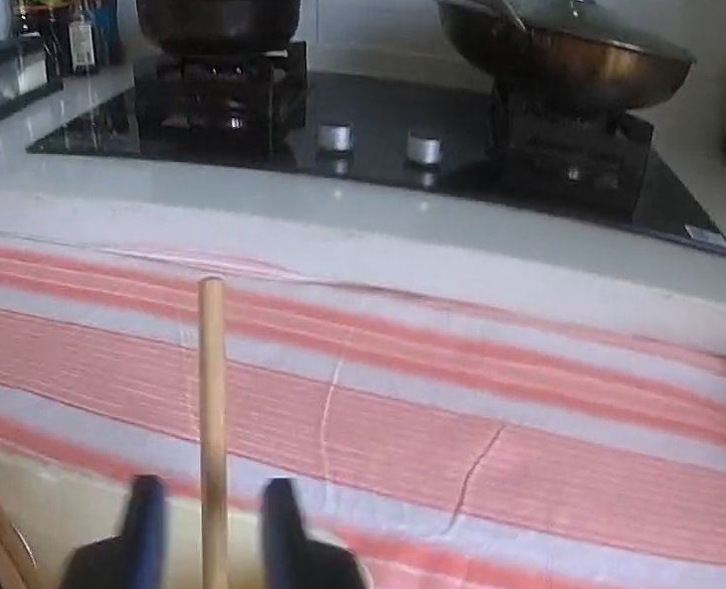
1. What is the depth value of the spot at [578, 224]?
54 centimetres
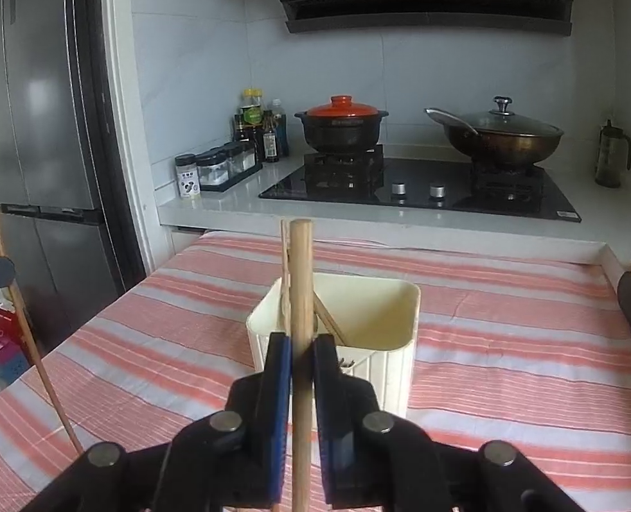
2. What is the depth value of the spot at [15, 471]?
31 centimetres
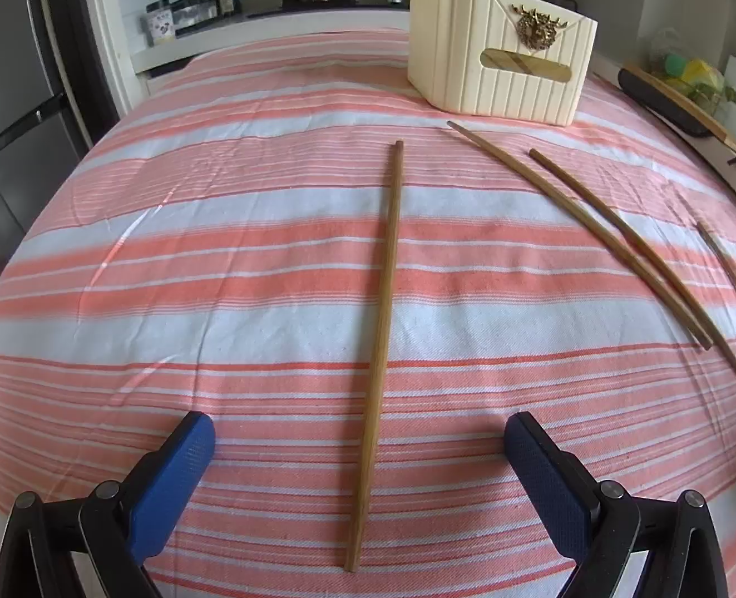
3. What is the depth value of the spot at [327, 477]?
10 centimetres
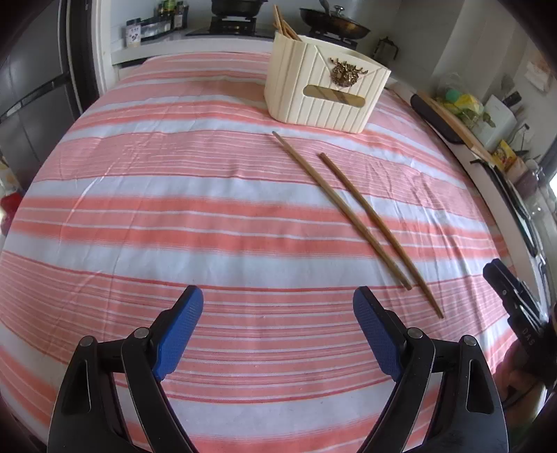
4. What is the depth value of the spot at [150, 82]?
31 centimetres
